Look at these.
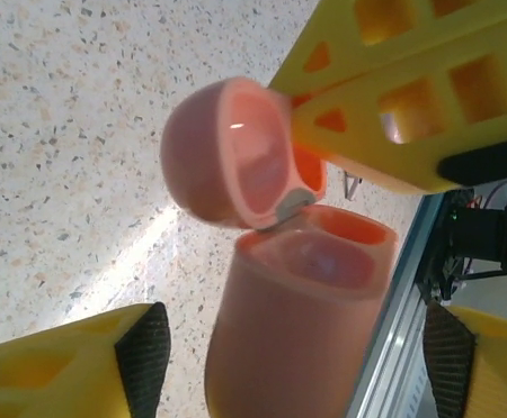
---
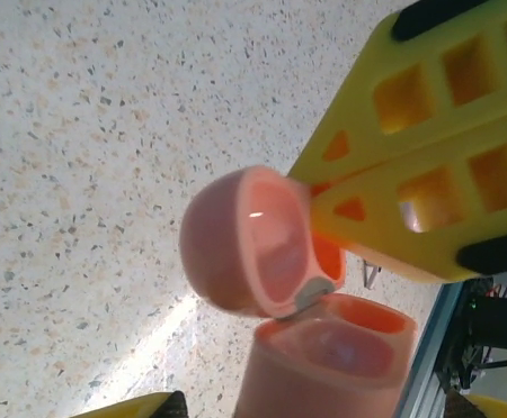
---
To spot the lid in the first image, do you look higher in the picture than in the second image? yes
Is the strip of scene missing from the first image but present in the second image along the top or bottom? top
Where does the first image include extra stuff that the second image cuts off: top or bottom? bottom
